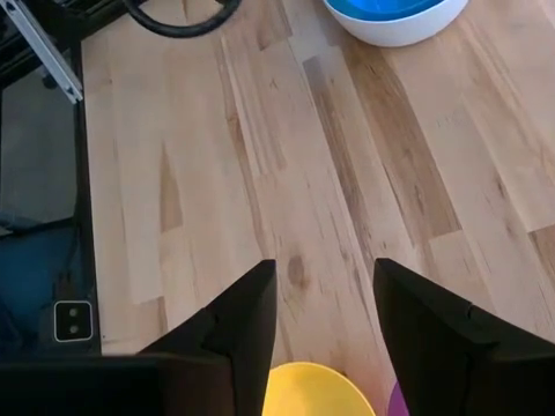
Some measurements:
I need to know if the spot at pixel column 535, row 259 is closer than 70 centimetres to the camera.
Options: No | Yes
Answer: Yes
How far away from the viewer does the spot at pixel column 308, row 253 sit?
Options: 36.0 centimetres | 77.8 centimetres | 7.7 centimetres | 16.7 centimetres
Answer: 36.0 centimetres
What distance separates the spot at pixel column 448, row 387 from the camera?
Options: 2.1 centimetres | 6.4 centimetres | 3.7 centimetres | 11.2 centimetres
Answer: 6.4 centimetres
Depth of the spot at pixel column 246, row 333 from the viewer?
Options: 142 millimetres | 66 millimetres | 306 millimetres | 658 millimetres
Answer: 66 millimetres
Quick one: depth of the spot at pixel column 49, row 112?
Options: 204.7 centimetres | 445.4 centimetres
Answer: 204.7 centimetres
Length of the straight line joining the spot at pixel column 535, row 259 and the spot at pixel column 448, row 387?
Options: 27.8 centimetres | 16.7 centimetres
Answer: 27.8 centimetres
